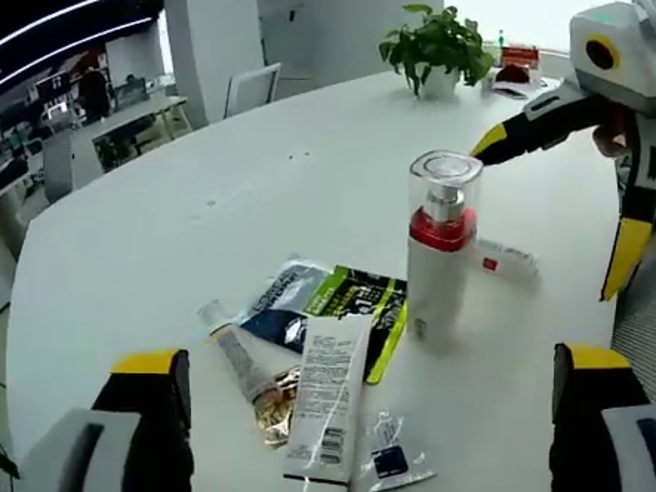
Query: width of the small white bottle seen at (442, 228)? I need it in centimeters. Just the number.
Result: 3.9
